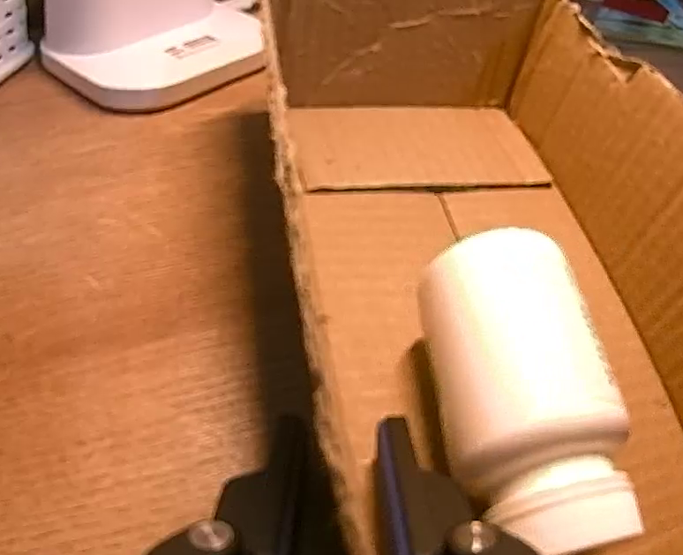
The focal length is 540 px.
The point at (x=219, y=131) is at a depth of 20.5cm.
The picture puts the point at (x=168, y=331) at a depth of 14.3cm.
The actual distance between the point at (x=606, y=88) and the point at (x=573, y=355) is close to 12.2cm.
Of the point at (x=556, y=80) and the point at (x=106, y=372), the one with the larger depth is the point at (x=556, y=80).
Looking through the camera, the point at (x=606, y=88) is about 17.5cm away.
